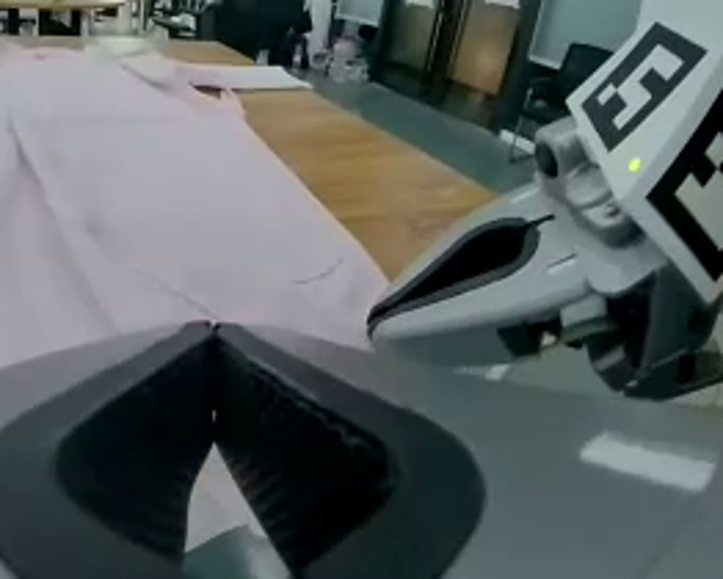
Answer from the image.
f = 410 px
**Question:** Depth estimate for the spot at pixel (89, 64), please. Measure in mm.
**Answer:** about 524 mm

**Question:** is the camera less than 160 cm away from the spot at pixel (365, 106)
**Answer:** no

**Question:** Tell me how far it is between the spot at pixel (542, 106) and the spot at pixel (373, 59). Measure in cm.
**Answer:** about 214.2 cm

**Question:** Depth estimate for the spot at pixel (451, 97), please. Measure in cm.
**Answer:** about 398.4 cm

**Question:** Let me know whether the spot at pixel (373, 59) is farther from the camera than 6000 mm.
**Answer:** no

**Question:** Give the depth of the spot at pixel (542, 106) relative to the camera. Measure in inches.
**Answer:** about 121.5 in

